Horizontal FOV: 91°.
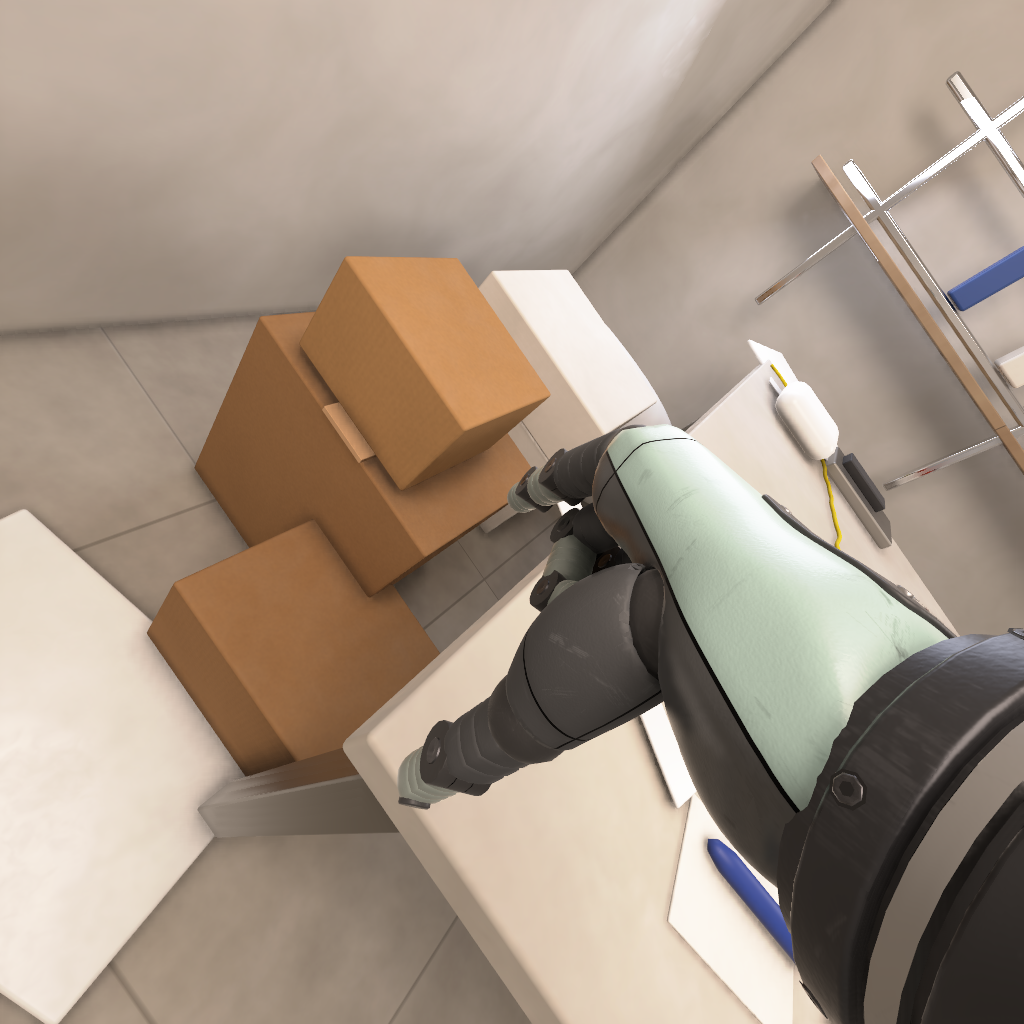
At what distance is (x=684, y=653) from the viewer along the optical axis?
0.081m

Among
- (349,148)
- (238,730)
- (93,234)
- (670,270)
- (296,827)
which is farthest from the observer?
(670,270)

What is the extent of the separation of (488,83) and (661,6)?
53.6 cm

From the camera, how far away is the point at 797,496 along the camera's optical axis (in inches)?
47.47

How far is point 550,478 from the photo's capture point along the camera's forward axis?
180 millimetres

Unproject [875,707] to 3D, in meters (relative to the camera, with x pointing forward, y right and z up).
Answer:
(0.062, 0.045, -0.024)

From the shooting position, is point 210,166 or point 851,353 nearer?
point 210,166

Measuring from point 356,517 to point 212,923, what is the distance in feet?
2.226

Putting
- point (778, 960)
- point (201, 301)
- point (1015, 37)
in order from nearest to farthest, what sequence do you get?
point (778, 960) < point (201, 301) < point (1015, 37)

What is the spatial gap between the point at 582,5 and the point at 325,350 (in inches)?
41.18

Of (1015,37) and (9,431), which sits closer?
(9,431)

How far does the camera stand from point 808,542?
8.8 cm

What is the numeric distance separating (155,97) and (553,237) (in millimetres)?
1570

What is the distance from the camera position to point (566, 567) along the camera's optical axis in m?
0.172

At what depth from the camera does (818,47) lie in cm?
181.8

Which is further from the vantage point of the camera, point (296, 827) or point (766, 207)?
point (766, 207)

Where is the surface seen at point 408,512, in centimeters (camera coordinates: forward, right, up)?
(78.5, -16.2, -0.1)

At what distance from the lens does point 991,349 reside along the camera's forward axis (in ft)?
6.131

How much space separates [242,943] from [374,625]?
0.534m

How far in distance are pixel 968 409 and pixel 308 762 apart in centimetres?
254.3

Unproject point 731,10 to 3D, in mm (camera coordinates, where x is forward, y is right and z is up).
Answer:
(1455, 635, 1451)

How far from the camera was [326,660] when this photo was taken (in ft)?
2.645

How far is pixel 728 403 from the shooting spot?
1.180 m
